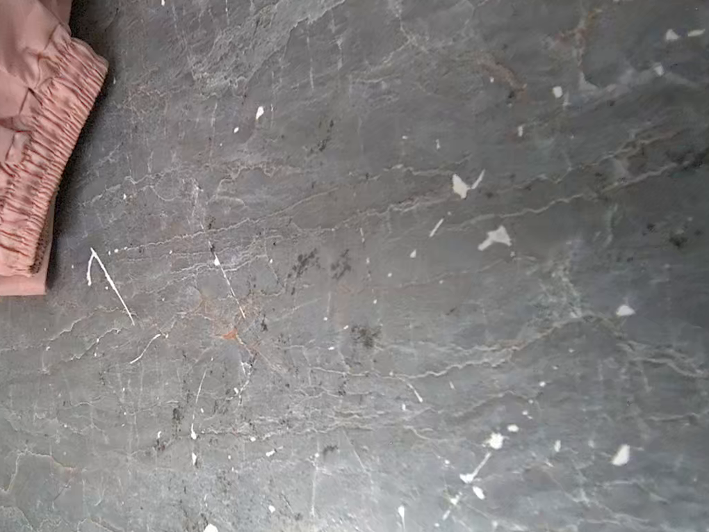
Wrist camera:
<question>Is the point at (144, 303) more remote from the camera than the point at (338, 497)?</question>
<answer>Yes</answer>
